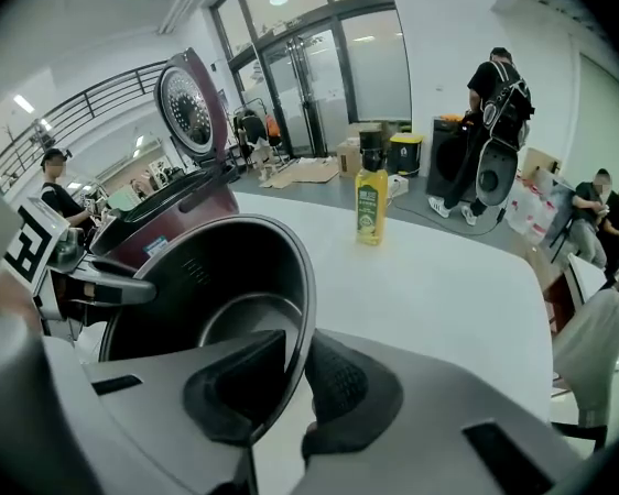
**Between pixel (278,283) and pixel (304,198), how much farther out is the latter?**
1976 mm

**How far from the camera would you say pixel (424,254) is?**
285 mm

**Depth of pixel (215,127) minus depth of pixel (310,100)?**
-2159 mm

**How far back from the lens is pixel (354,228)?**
374 mm

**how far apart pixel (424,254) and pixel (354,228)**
158 mm

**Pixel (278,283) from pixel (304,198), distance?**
2093 mm

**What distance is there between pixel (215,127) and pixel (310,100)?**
3238 mm

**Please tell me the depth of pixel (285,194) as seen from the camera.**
2373 mm

